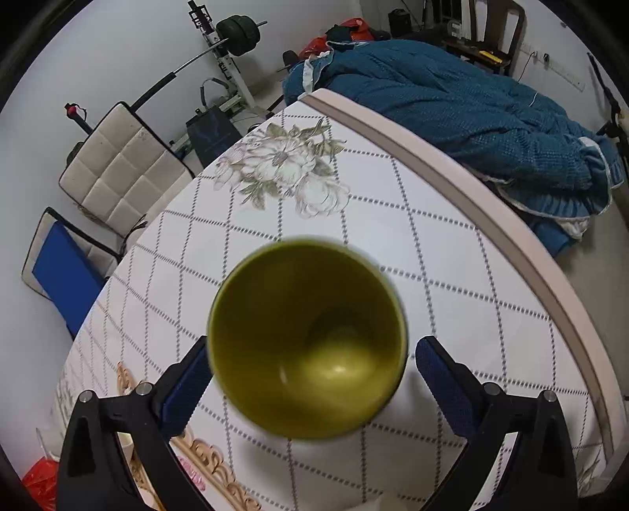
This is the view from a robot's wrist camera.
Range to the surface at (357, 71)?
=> 87.8 cm
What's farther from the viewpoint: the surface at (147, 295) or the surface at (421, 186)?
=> The surface at (147, 295)
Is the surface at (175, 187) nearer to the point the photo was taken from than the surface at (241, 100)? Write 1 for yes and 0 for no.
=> 1
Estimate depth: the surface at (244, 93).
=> 139.0 cm
